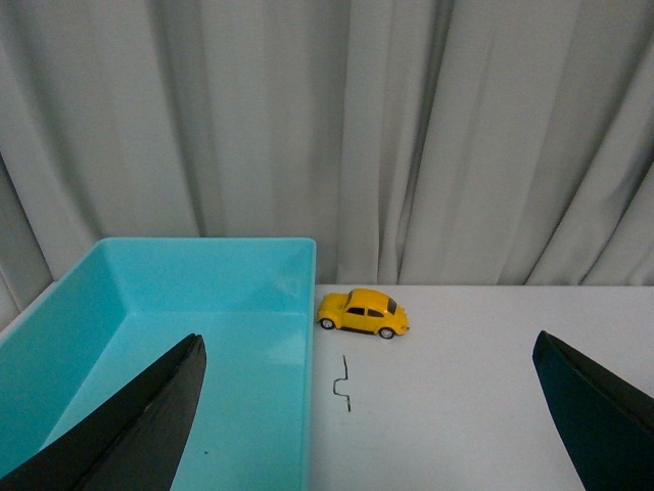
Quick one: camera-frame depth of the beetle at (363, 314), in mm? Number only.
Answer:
457
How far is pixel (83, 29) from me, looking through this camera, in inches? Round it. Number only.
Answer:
15
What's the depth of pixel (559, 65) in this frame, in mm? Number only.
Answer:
401
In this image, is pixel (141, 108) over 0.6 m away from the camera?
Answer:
no
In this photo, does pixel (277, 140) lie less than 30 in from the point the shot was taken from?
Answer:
yes
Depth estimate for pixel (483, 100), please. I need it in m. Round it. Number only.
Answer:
0.41
